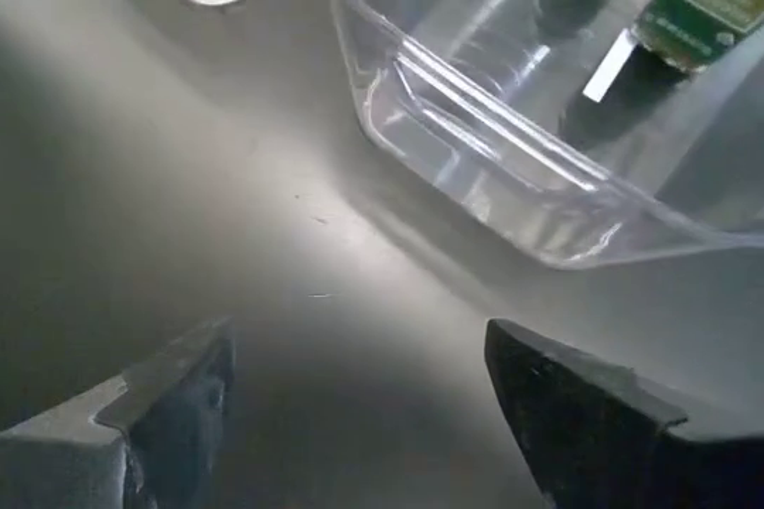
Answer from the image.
Query: Is the green-lidded jar at x=689, y=30 on the left or right of the gripper as seen in the photo?
[1] right [2] left
Result: 1
Query: How far ahead of your fingertips is the green-lidded jar at x=689, y=30, counting only the way the gripper faces?
[1] 0.14 metres [2] 0.08 metres [3] 0.25 metres
Result: 1
Query: How much should the hand move up or down, in its own frame, to line up with the green-lidded jar at x=689, y=30?
[1] down: 0.08 metres [2] up: 0.08 metres
Result: 2
